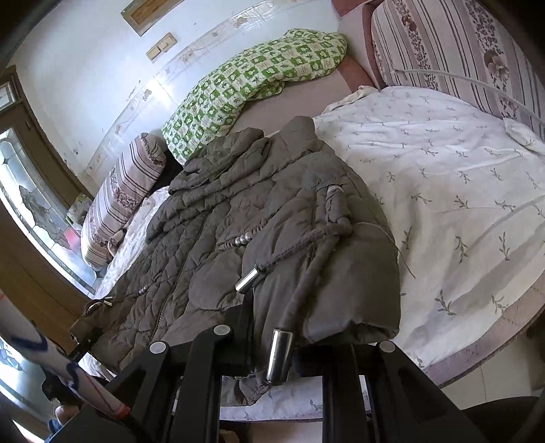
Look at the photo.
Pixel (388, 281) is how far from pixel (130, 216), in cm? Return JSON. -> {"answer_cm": 107.6}
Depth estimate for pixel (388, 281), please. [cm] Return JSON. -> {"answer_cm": 8.1}
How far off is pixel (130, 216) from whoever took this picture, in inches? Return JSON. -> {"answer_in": 33.9}
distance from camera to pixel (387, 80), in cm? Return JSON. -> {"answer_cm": 46.4}
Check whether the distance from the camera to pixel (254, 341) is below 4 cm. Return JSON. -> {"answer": false}
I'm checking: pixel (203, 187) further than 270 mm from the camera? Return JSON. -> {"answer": true}
